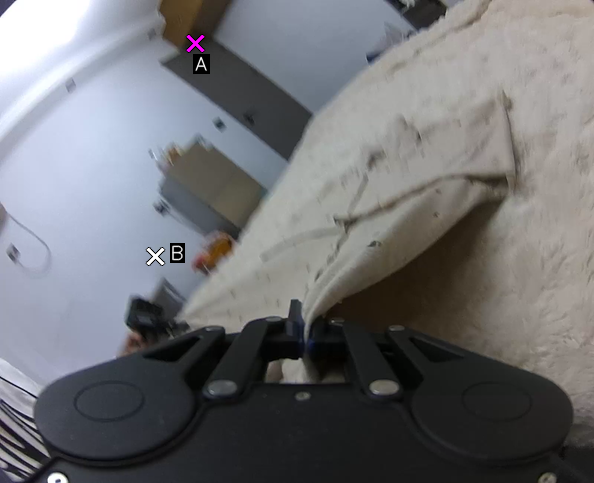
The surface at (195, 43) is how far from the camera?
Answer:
7.3 feet
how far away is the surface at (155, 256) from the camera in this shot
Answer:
6.3 feet
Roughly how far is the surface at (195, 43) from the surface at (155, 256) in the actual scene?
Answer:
7.7 feet
